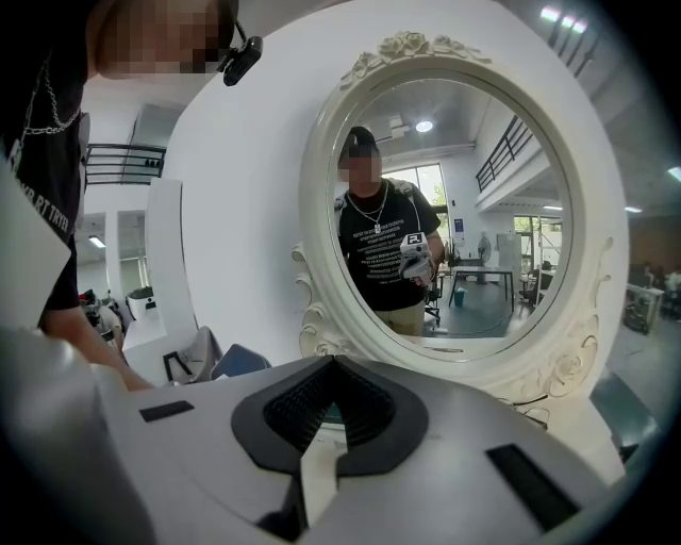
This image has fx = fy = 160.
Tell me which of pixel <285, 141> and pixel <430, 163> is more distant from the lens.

pixel <430, 163>

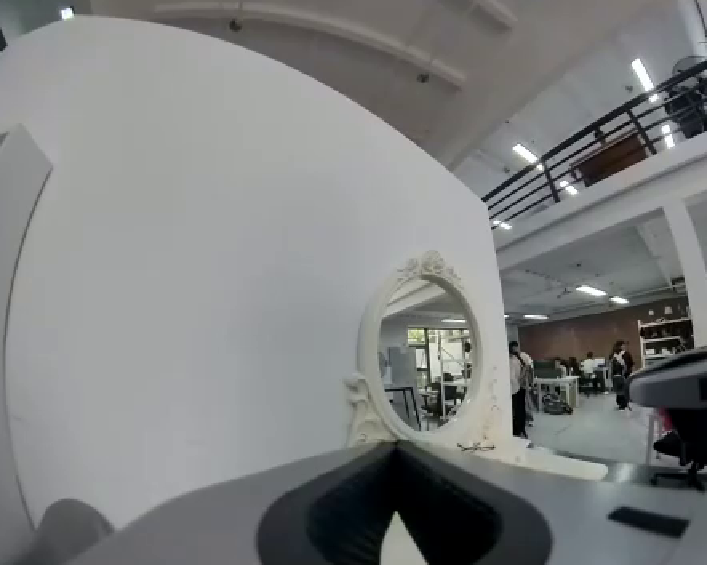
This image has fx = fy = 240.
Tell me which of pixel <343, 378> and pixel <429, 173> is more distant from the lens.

pixel <429, 173>

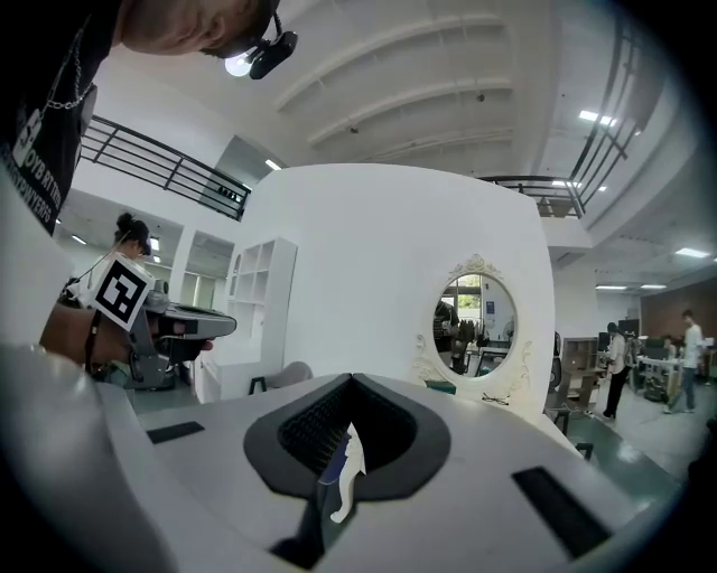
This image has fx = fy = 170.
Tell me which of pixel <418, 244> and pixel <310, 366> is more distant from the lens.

pixel <310, 366>

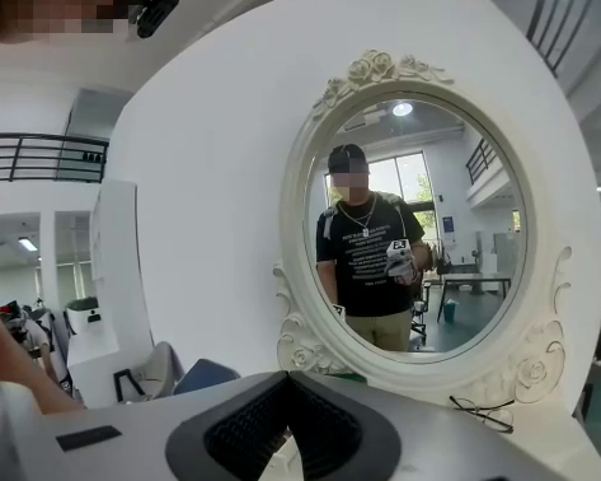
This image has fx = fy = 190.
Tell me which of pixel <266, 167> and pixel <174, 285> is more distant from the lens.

pixel <174, 285>

